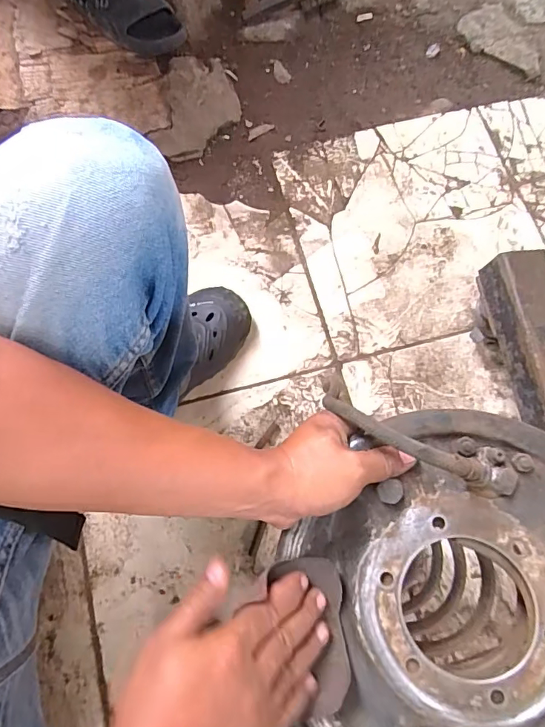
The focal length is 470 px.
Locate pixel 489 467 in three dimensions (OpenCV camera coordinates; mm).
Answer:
(160, 74, 368)

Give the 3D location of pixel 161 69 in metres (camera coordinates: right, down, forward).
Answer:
(-0.205, -0.544, 0.798)

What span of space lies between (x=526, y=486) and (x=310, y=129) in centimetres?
68.7

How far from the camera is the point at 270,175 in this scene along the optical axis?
31.06 inches

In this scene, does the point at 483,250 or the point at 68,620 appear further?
the point at 483,250

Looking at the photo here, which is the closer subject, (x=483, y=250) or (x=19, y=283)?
(x=19, y=283)

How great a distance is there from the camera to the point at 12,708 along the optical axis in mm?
326

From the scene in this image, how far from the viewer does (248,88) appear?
817 mm

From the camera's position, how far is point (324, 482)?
1.122 feet

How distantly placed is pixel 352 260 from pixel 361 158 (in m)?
0.20

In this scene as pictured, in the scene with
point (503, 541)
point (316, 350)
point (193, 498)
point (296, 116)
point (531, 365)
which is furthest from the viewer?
point (296, 116)

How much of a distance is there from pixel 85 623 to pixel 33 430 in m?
0.47

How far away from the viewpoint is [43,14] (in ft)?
2.58

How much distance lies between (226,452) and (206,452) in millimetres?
14

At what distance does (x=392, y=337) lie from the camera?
28.82 inches

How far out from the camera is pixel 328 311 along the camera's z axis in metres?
0.73

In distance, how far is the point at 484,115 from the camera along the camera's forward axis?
82.7cm

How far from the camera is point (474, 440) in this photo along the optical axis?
377 mm

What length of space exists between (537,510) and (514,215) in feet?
1.94

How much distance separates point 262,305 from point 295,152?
295 millimetres

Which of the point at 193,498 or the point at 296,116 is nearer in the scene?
the point at 193,498

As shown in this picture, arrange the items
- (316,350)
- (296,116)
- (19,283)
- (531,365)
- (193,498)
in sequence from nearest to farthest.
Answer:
(19,283)
(193,498)
(531,365)
(316,350)
(296,116)

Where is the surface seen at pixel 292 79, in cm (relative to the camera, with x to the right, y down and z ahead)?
(3.7, -54.3, 84.0)
